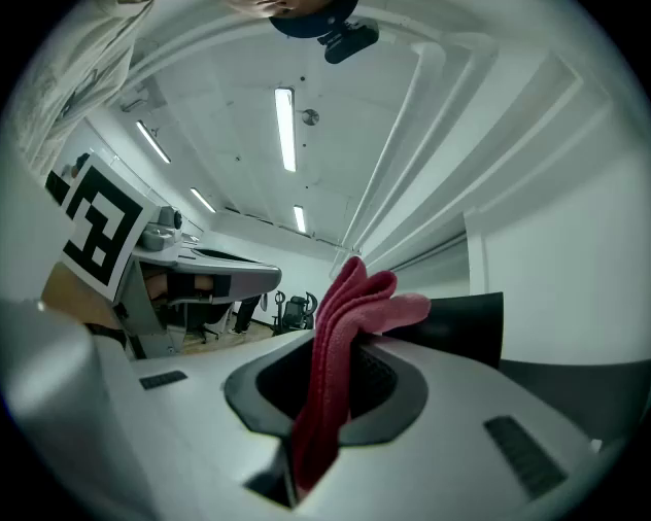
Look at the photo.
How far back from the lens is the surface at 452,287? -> I'd estimate 35.9 in.
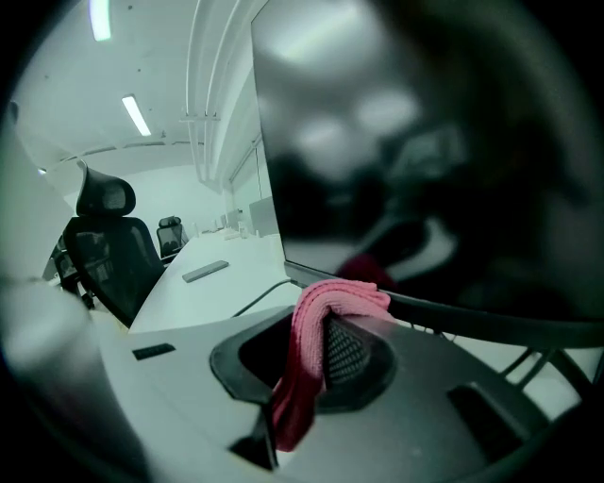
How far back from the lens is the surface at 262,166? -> I'd estimate 54.0 in.
